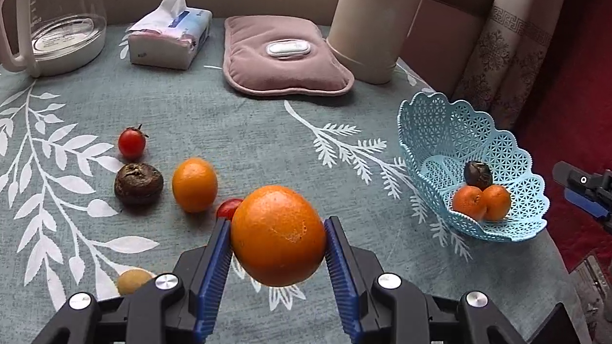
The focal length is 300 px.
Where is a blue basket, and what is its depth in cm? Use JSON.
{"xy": [441, 136], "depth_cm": 34.9}
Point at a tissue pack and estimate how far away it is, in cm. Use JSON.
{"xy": [169, 38], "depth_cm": 35.7}
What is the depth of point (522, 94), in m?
0.756
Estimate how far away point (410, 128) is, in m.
0.326
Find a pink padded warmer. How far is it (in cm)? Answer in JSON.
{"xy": [255, 72], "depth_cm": 36.3}
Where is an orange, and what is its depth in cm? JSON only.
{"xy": [279, 239], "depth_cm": 10.2}
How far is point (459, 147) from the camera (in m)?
0.347
